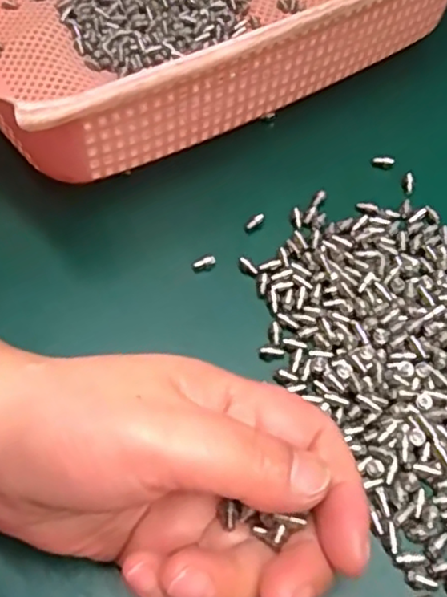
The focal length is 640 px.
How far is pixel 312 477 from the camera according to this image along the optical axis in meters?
0.19

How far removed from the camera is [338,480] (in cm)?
19.7

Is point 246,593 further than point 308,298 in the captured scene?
No

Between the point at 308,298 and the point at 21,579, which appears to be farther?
the point at 308,298

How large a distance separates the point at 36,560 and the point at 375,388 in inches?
5.30

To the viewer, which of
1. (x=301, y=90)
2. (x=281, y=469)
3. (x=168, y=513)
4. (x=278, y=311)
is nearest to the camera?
(x=281, y=469)

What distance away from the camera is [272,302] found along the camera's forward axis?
0.27 meters

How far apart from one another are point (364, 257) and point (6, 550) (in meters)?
0.18

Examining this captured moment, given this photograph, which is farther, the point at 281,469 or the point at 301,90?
the point at 301,90

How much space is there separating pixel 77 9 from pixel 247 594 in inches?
12.33

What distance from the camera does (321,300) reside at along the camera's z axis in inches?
10.76

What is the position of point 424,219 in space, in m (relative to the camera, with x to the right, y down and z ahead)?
(0.093, -0.037, 0.293)

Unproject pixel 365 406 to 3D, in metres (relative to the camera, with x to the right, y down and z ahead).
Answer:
(0.054, 0.040, 0.249)

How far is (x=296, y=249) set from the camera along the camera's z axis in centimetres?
28.5

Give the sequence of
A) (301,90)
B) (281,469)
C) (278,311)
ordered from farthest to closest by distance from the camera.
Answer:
(301,90), (278,311), (281,469)

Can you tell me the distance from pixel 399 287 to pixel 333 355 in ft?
0.14

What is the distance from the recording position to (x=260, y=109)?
1.000ft

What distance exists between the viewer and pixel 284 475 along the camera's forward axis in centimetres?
18.5

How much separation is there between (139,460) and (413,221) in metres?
0.18

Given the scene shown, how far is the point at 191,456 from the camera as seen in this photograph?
181 millimetres

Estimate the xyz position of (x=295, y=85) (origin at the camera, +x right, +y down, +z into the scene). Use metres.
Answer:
(0.035, -0.104, 0.304)

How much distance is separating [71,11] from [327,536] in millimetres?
304

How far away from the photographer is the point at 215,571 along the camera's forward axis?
0.18 meters
